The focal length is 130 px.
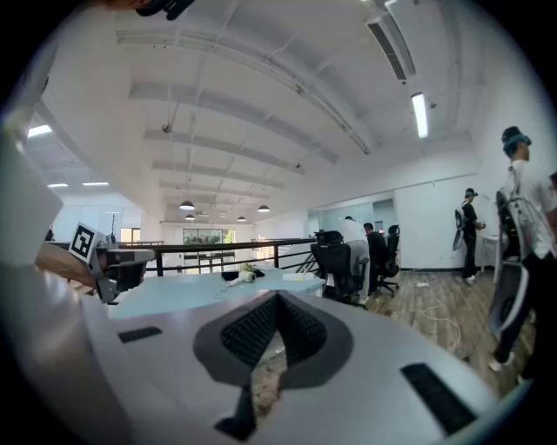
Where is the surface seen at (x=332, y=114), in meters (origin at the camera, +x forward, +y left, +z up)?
(2.160, -1.066, 2.255)

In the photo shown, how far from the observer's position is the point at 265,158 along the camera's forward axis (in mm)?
4145

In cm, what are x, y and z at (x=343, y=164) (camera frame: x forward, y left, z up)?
(398.0, -211.9, 196.9)

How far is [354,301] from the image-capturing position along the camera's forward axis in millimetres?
1599

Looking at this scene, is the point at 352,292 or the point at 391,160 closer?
the point at 352,292

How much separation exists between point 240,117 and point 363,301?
13.038 feet

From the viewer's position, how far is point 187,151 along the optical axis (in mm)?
3255

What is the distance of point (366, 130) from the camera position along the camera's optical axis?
2.521 metres

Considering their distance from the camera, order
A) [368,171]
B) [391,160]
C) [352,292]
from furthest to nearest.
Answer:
[368,171] → [391,160] → [352,292]

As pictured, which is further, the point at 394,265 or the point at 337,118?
the point at 337,118

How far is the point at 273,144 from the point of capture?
3558 millimetres

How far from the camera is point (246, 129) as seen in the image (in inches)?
113.06

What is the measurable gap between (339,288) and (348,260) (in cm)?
35.2

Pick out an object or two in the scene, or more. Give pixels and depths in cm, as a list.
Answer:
- dryer (246, 276): 86.9 cm

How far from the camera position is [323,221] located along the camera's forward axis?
6.306 meters

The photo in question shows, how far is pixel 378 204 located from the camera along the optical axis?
14.906 ft

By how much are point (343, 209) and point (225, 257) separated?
699.7cm

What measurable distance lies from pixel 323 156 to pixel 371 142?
4.863 ft
